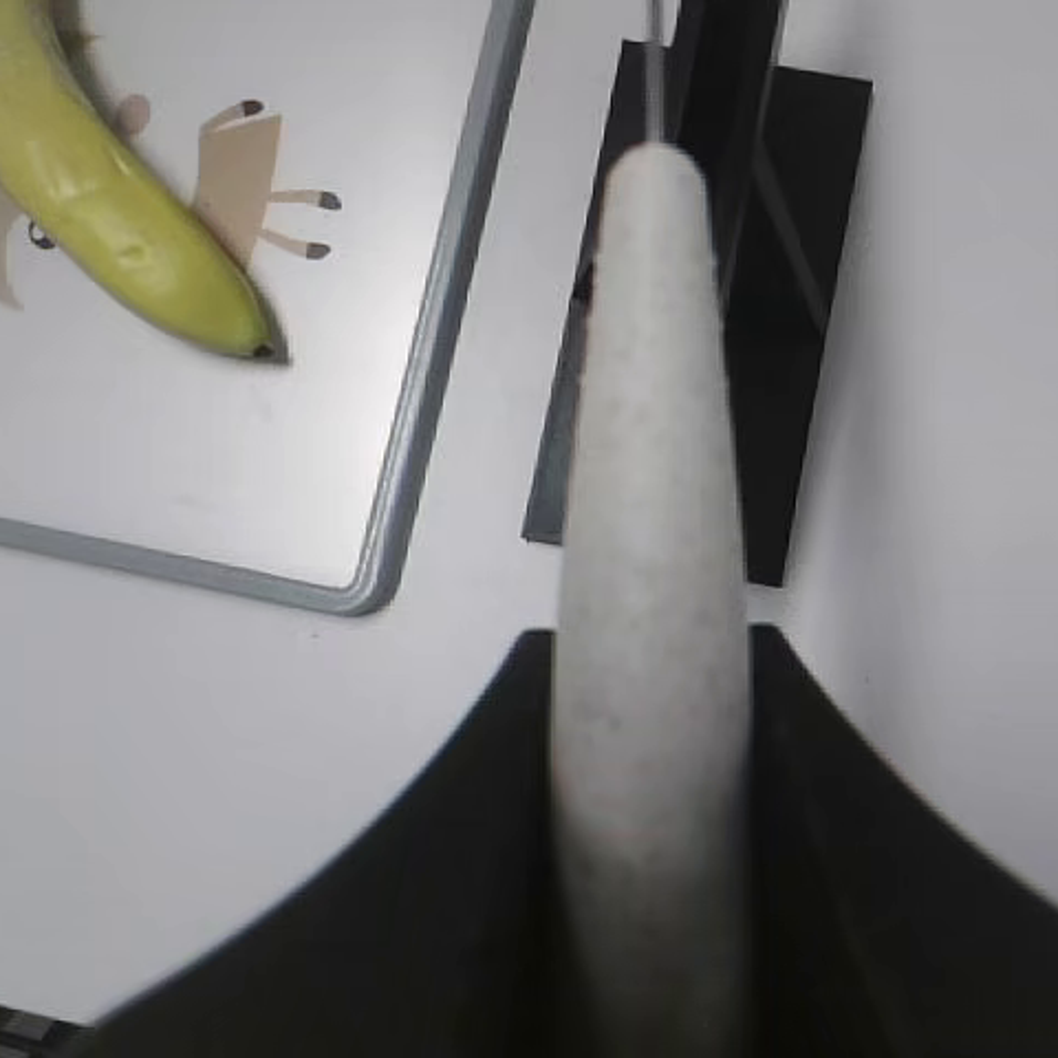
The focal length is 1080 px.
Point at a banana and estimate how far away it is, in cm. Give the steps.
Pixel: (25, 111)
Edge pixels: (47, 230), (142, 161)
Size in pixels = √((142 − 47)² + (230 − 161)²) = 117 px
Real size ≈ 3.2 cm
Depth = focal length × real size ÷ size in pixels = 1080 × 3.2 ÷ 117 = 29.5 cm
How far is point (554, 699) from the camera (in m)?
0.098
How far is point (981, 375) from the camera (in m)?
0.327
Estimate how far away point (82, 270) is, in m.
0.306
